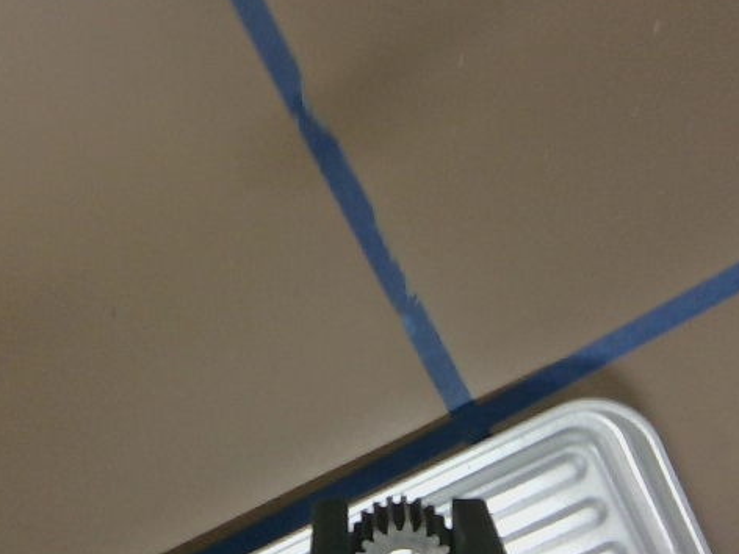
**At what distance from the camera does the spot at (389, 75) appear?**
24.2 centimeters

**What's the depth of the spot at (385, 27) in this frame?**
23.9 centimeters

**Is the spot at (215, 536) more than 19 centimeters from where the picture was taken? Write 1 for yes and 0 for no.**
1

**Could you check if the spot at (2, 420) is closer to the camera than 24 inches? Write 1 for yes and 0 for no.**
1

